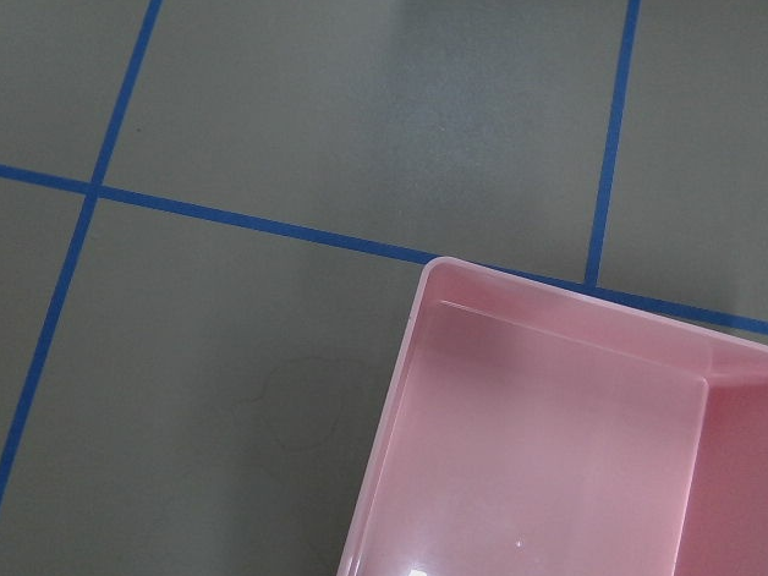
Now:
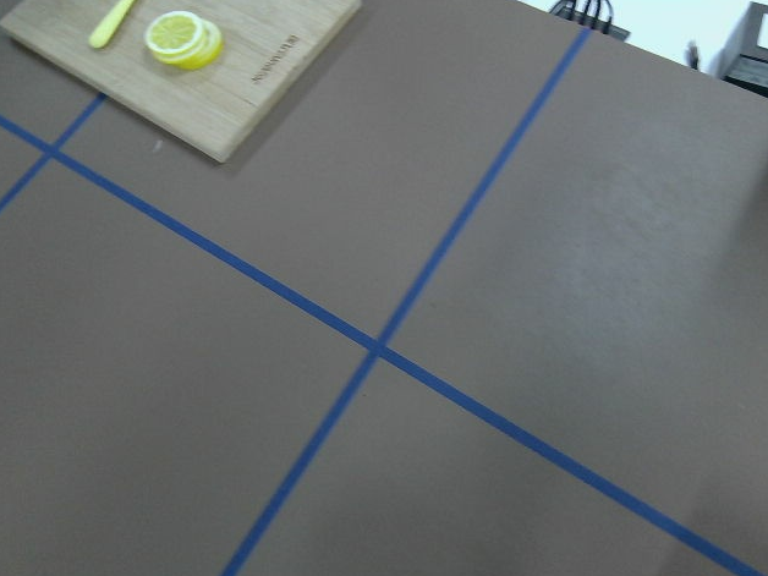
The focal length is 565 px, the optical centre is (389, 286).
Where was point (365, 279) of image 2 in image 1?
[61, 127]
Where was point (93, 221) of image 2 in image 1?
out of view
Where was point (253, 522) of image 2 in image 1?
[25, 389]
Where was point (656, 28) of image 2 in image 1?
out of view
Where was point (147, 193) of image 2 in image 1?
out of view
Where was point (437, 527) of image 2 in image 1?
[199, 329]
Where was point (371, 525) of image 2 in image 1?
[138, 350]
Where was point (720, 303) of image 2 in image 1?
[408, 42]
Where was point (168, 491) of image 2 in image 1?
out of view
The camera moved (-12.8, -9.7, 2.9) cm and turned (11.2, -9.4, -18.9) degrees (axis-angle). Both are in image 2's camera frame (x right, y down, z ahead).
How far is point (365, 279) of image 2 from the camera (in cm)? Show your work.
Match in image 1: (61, 127)
Lens distortion: small
With the camera's turn undone = (61, 127) rotated by (-11.2, 9.4, 18.9) degrees = (228, 175)
Parallax in x = 228 - 365 = -137 px
Pixels from centre = 228 - 389 = -161 px
Depth = (focal length × move right - pixels from centre × move ahead) / parallax = (565 × (-12.8) - (-161) × 2.9) / (-137) = (-7232 - (-466.9)) / (-137) = -6765.1 / (-137) = 49.4 cm
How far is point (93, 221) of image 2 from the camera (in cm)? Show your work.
Match in image 1: out of view, so can't triangulate
Depth ≈ 53.6 cm
